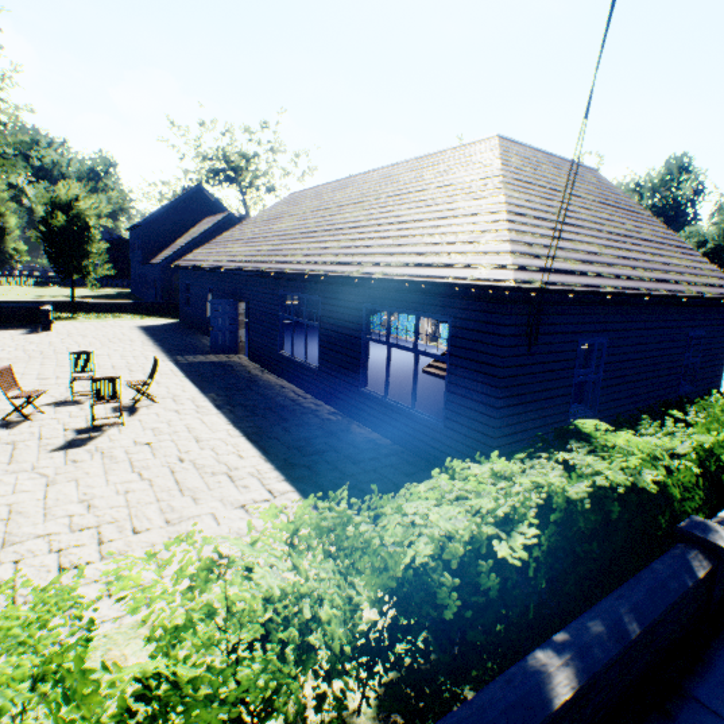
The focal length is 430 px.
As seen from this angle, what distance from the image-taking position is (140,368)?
14755mm

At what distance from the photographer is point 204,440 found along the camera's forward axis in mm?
9027

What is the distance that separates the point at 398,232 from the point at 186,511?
7.43 m

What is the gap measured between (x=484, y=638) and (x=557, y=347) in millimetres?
5395

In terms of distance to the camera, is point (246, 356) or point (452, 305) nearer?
point (452, 305)

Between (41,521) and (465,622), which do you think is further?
(41,521)

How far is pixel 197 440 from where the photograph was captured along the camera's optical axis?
29.6ft

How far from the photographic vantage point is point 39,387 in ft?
39.8

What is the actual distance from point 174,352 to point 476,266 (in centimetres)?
1422

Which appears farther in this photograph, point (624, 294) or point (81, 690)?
point (624, 294)

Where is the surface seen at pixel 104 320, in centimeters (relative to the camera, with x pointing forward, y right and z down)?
(2616, -1514, -253)

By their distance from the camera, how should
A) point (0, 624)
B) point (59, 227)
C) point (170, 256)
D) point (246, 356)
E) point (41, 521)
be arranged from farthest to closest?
point (170, 256) > point (59, 227) > point (246, 356) > point (41, 521) > point (0, 624)

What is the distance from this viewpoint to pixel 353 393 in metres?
10.5

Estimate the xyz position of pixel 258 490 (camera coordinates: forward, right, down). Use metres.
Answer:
(7.10, -1.65, 2.05)

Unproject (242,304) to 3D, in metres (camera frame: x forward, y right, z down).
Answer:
(17.57, -4.79, -2.37)

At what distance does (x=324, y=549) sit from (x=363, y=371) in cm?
739

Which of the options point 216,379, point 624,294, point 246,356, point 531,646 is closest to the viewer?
point 531,646

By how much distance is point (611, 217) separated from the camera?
11.4 metres

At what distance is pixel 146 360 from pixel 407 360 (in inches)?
395

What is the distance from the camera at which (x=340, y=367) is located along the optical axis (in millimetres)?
10993

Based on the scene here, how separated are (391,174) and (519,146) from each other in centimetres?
465

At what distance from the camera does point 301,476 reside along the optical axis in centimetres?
761

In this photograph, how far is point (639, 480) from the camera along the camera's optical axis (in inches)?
163
